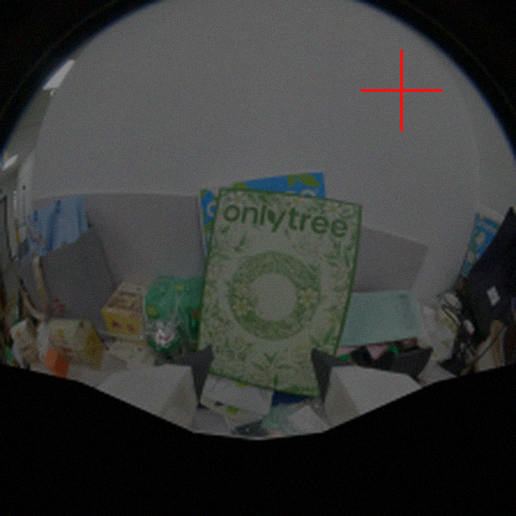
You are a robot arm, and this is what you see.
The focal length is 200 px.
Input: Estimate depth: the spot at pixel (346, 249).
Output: 247 millimeters
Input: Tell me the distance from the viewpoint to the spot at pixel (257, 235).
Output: 271 millimeters
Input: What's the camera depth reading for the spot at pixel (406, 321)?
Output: 316 millimeters
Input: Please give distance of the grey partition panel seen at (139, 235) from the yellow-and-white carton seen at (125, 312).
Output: 148 millimeters
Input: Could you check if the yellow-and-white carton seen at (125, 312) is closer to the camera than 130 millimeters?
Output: no
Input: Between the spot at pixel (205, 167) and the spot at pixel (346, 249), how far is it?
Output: 258 millimeters
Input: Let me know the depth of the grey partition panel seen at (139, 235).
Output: 340 millimeters
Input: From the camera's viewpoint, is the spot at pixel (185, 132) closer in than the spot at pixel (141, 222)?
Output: yes
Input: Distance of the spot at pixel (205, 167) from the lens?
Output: 309 millimeters
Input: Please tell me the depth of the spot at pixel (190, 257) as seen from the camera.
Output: 370 millimeters
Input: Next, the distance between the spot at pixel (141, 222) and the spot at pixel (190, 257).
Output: 117 millimeters
